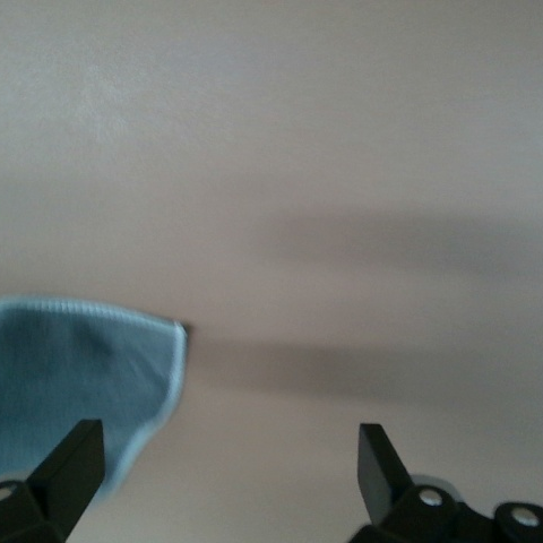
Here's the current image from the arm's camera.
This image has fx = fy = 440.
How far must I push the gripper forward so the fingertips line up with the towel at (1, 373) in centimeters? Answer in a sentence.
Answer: That'd be 8.8 cm.
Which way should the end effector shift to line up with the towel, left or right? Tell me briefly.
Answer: The towel? left.
